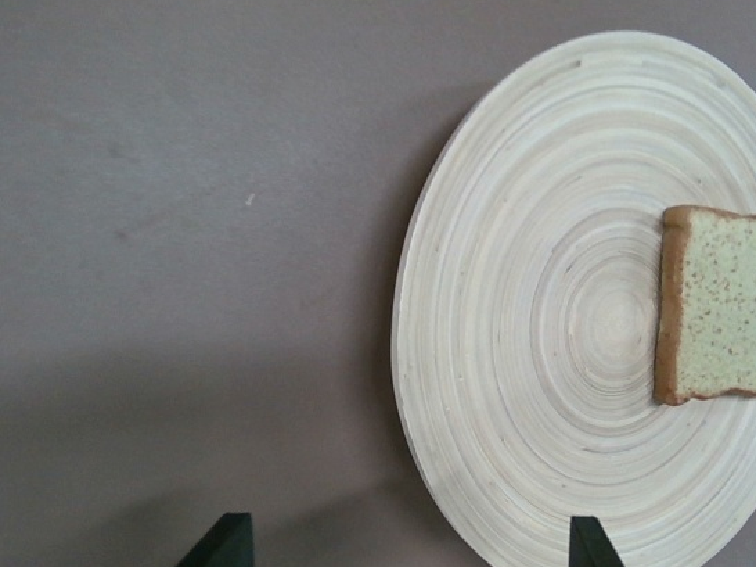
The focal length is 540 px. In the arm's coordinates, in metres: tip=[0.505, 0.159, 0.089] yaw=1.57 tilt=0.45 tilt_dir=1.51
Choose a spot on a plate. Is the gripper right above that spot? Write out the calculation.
Plate: at (540, 344)
Where the gripper would land: (336, 437)
Gap right in the picture ≈ 0.109 m
Gap up in the picture ≈ 0.036 m
Picture right, in the arm's axes = (cos(yaw), sin(yaw)) = (cos(1.57), sin(1.57)) = (0.001, 1.000)
Picture up, in the arm's axes = (-sin(yaw), cos(yaw)) = (-1.000, 0.001)
Move = gap right × picture right + gap up × picture up = 0.109 × (0.001, 1.000) + 0.036 × (-1.000, 0.001) = (-0.036, 0.109) m
Goal = tip + move = (0.505, 0.159) + (-0.036, 0.109) = (0.469, 0.268) m
Length of the move = √((-0.036)² + 0.109²) = 0.115 m
Lined up (within 0.02 m)? 0.115 ≥ 0.02, so no
